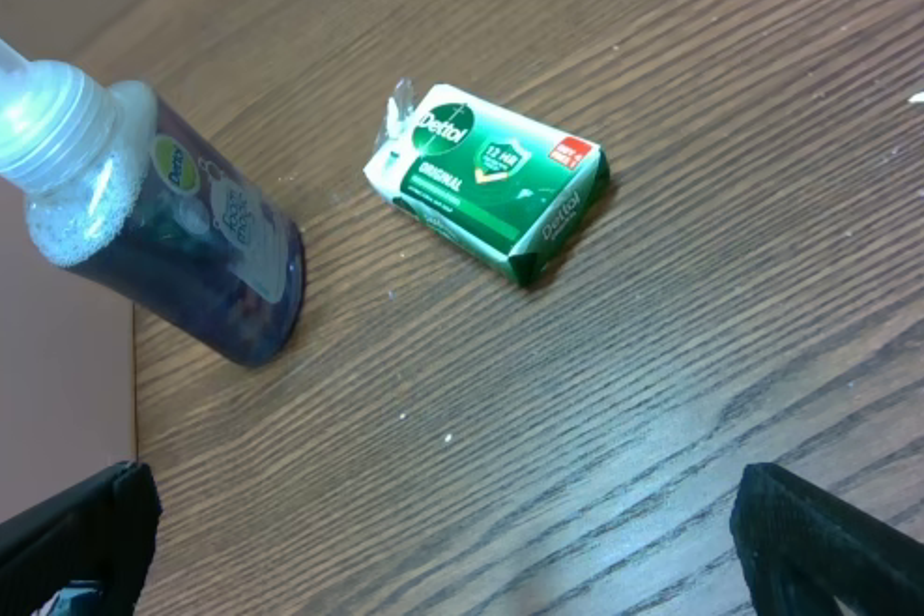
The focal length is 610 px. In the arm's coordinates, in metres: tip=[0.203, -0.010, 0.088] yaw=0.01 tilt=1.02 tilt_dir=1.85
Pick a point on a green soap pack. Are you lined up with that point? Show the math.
Green soap pack: at (498, 178)
Spot straight below the gripper: (576, 562)
Offset right in the picture ≈ -0.010 m
Offset up in the picture ≈ 0.125 m
Picture right, in the arm's axes = (cos(yaw), sin(yaw)) = (cos(0.01), sin(0.01)) = (1.000, 0.010)
Picture up, in the arm's axes = (-sin(yaw), cos(yaw)) = (-0.010, 1.000)
Move = offset right × picture right + offset up × picture up = -0.010 × (1.000, 0.010) + 0.125 × (-0.010, 1.000) = (-0.011, 0.125) m
Target = tip + move = (0.203, -0.010) + (-0.011, 0.125) = (0.192, 0.115) m
Distance to move = √((-0.011)² + 0.125²) = 0.125 m
Lined up (within 0.02 m)? 0.125 ≥ 0.02, so no
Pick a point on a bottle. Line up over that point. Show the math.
Bottle: at (152, 221)
Spot straight below the gripper: (576, 562)
Offset right in the picture ≈ -0.115 m
Offset up in the picture ≈ 0.101 m
Picture right, in the arm's axes = (cos(yaw), sin(yaw)) = (cos(0.01), sin(0.01)) = (1.000, 0.010)
Picture up, in the arm's axes = (-sin(yaw), cos(yaw)) = (-0.010, 1.000)
Move = offset right × picture right + offset up × picture up = -0.115 × (1.000, 0.010) + 0.101 × (-0.010, 1.000) = (-0.116, 0.100) m
Target = tip + move = (0.203, -0.010) + (-0.116, 0.100) = (0.087, 0.090) m
Distance to move = √((-0.116)² + 0.100²) = 0.153 m
Lined up to begin with (within 0.02 m)? 0.153 ≥ 0.02, so no
